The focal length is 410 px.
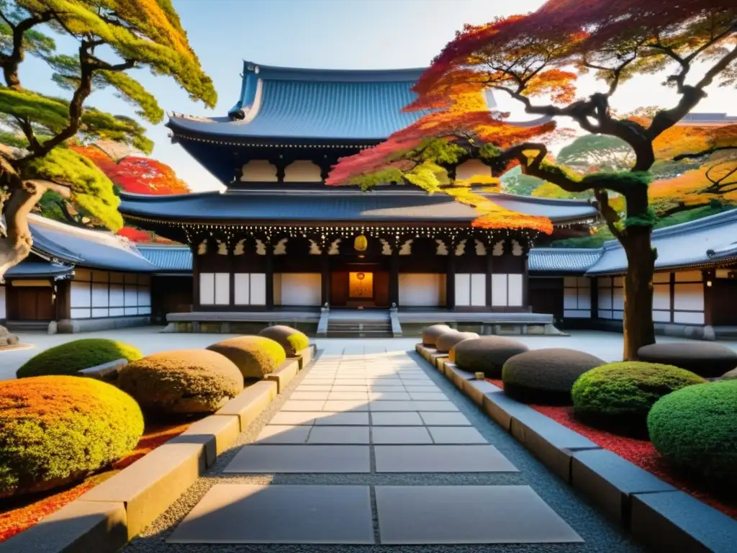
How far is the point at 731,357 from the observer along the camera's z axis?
578 cm

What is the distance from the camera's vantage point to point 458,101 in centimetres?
894

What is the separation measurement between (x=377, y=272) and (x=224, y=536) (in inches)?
768

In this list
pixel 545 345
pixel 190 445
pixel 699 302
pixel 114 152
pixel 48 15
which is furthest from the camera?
pixel 114 152

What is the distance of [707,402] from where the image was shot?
3.01 metres

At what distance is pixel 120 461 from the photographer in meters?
3.65

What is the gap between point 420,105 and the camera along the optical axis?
8.98 m

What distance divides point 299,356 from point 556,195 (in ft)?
69.8

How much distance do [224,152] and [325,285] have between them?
310 inches

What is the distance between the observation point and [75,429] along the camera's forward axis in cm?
303

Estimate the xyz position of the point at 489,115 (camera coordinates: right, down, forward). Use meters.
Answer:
(2.61, -3.46, 8.76)

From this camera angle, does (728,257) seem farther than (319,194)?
No

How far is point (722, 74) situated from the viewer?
669 centimetres

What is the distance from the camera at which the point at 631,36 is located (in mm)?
5926

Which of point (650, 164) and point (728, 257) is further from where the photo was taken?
point (728, 257)

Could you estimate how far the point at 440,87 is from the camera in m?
8.09

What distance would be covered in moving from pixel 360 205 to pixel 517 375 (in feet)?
45.7

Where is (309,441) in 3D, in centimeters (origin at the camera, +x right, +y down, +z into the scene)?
(-68, 190, 472)

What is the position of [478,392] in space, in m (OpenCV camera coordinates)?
(1.67, 1.76, 6.21)

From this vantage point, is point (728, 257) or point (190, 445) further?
point (728, 257)

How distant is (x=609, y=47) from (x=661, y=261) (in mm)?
14651

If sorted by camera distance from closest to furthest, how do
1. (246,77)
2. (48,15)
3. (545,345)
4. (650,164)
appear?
1. (48,15)
2. (650,164)
3. (545,345)
4. (246,77)

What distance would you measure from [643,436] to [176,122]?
19276mm
